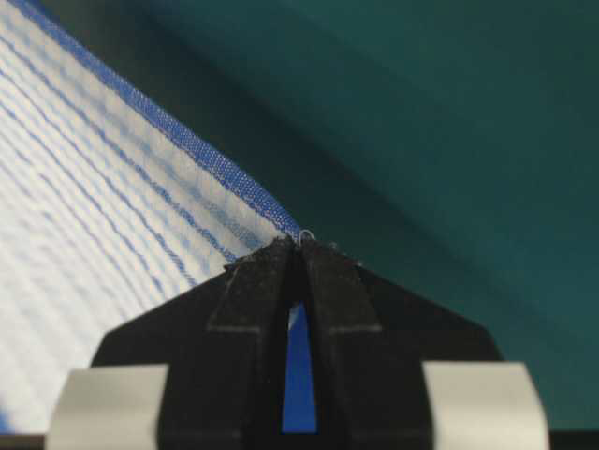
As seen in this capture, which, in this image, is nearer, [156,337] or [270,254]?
[156,337]

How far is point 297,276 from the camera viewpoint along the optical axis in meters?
0.144

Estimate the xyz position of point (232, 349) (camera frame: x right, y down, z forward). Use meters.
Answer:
(-0.009, 0.016, 0.083)

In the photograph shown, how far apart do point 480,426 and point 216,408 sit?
0.034 m

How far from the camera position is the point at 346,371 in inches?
3.21

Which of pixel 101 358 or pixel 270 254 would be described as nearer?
pixel 101 358

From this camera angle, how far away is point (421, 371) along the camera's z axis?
0.079 meters

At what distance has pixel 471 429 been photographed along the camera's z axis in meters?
0.077

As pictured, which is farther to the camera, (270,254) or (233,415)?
(270,254)

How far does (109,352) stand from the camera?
0.081m

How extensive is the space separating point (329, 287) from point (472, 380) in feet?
0.122

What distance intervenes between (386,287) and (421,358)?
30 mm

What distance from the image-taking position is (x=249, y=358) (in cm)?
8.1

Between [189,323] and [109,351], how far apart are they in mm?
13

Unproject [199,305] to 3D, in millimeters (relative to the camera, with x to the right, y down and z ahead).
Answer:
(-16, 12, 99)

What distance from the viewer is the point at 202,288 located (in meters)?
0.108

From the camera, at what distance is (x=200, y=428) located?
77 mm

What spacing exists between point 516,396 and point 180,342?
0.045 m

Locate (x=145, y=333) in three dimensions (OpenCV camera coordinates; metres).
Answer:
(-0.021, 0.014, 0.086)

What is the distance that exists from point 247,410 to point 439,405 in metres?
0.025

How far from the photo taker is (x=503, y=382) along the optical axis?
0.080 meters
